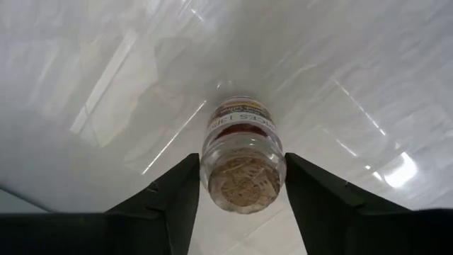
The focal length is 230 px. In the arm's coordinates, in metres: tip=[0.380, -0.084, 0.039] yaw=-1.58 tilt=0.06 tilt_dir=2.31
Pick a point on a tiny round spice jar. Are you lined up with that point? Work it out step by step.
Tiny round spice jar: pixel (241, 127)
Going straight down, the gripper lands at: (247, 166)
Offset right in the picture ≈ -0.004 m
Offset up in the picture ≈ 0.021 m
Picture right, in the arm's axes = (cos(yaw), sin(yaw)) = (cos(-1.58), sin(-1.58)) = (-0.009, -1.000)
Picture up, in the arm's axes = (-sin(yaw), cos(yaw)) = (1.000, -0.009)
Move = offset right × picture right + offset up × picture up = -0.004 × (-0.009, -1.000) + 0.021 × (1.000, -0.009) = (0.021, 0.004) m
New position = tip + move = (0.380, -0.084) + (0.021, 0.004) = (0.401, -0.080) m
Distance to move = √(0.021² + 0.004²) = 0.021 m
Lined up (within 0.02 m)? 0.021 ≥ 0.02, so no
